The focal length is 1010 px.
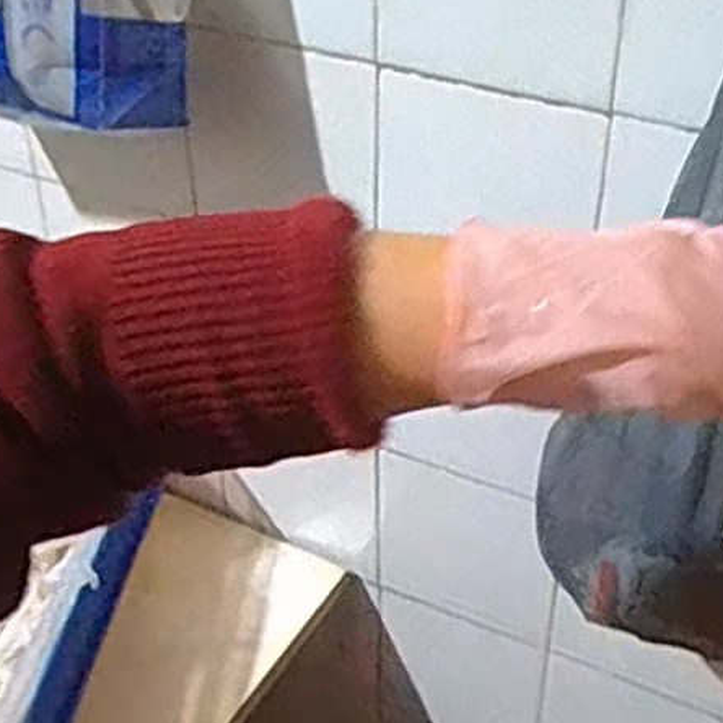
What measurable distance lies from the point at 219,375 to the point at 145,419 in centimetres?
2.7

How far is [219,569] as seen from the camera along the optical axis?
87.9cm

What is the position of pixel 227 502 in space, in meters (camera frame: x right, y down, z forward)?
(-0.113, 0.121, 0.942)

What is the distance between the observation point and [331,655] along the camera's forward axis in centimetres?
114.9

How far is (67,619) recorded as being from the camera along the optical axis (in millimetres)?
713

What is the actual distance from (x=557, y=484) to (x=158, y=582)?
0.39m

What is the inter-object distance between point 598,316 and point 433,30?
353 millimetres

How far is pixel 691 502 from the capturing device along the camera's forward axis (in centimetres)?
55.0

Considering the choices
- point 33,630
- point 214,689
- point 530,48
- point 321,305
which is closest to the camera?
point 321,305

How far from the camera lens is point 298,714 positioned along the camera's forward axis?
3.819ft

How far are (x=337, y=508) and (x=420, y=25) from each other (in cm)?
51.5

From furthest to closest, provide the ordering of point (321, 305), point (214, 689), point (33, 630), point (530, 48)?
point (214, 689) > point (33, 630) > point (530, 48) > point (321, 305)

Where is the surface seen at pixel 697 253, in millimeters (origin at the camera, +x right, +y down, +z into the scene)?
(105, -34, 303)

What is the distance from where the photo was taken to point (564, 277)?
303 millimetres

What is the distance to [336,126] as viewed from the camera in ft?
2.20

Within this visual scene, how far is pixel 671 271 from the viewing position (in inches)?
11.79

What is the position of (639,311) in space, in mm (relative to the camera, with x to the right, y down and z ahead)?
(84, -15, 298)

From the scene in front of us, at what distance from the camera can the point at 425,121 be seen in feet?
2.08

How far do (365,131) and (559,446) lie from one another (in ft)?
0.80

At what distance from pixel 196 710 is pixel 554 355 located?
1.849 feet

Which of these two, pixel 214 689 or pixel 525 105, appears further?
pixel 214 689

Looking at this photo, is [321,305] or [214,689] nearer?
[321,305]
